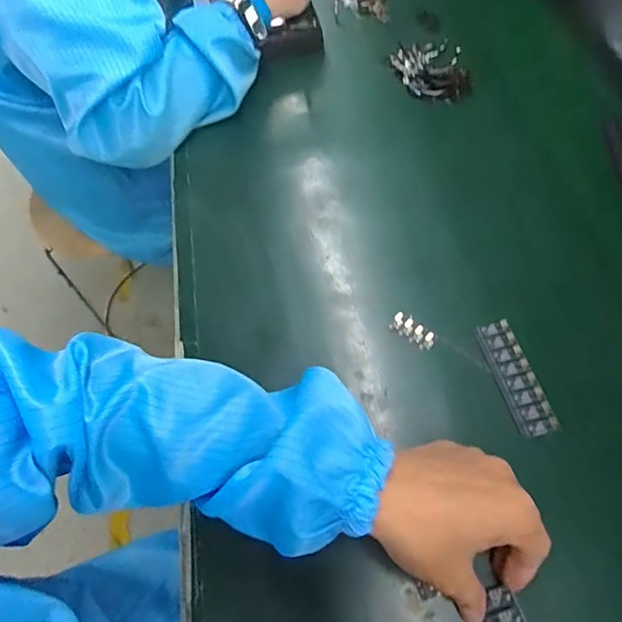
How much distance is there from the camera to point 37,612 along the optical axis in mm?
223

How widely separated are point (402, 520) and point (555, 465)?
20.5 cm

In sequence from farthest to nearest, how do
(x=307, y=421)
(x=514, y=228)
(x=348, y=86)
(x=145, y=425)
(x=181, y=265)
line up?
(x=348, y=86)
(x=514, y=228)
(x=181, y=265)
(x=145, y=425)
(x=307, y=421)

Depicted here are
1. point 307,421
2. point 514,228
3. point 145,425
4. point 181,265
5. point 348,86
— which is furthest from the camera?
point 348,86

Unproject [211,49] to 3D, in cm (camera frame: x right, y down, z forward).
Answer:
(-10.3, -26.8, 49.1)

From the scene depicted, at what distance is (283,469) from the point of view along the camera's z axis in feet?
0.761

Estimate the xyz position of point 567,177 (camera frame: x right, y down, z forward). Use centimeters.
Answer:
(25.9, -13.5, 48.2)

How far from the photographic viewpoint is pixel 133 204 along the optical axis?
2.351 feet

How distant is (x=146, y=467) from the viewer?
283mm

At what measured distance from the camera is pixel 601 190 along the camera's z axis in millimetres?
471

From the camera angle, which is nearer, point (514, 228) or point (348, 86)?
point (514, 228)

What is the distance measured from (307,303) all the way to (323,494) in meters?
0.205

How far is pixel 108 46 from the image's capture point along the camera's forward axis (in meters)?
0.445

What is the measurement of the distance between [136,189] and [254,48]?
274 mm

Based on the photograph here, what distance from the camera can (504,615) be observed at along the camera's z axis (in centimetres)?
28.7

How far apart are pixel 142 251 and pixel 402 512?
68.2 centimetres

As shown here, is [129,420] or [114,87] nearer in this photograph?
[129,420]

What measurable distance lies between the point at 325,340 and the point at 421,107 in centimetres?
30.2

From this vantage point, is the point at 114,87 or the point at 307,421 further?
the point at 114,87

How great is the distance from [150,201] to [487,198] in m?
0.476

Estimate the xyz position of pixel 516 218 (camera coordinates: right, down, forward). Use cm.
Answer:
(21.0, -9.5, 48.9)

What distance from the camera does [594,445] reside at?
0.390 metres

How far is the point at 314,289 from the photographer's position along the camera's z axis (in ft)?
1.380
